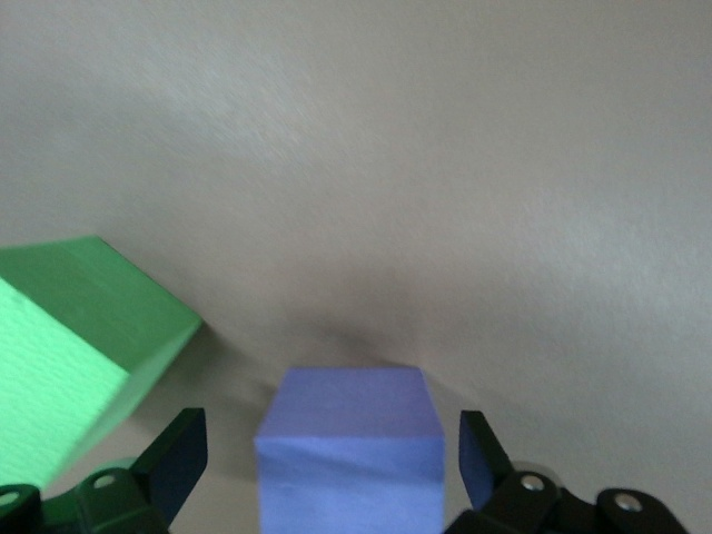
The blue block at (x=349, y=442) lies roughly 3 cm from the fingertips.
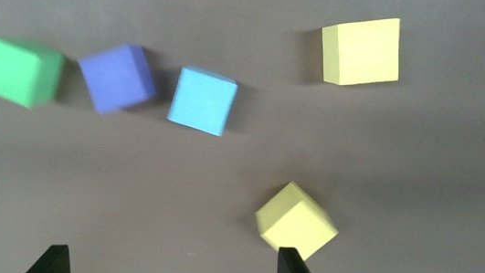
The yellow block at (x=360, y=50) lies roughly 30 cm from the fingertips.
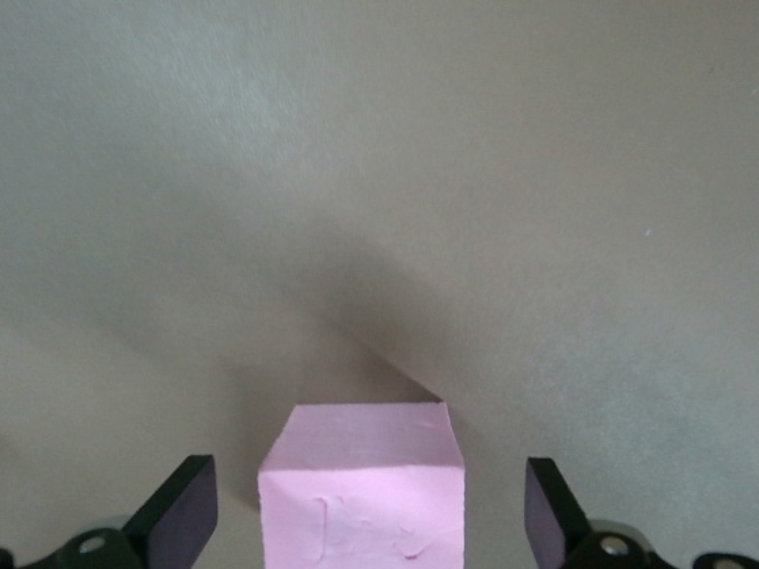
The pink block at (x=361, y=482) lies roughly 1 cm from the fingertips.
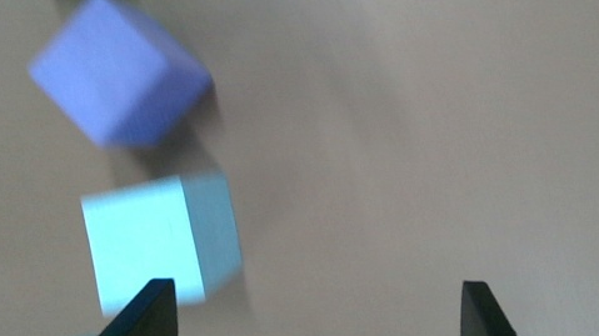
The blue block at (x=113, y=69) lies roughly 18 cm from the fingertips.
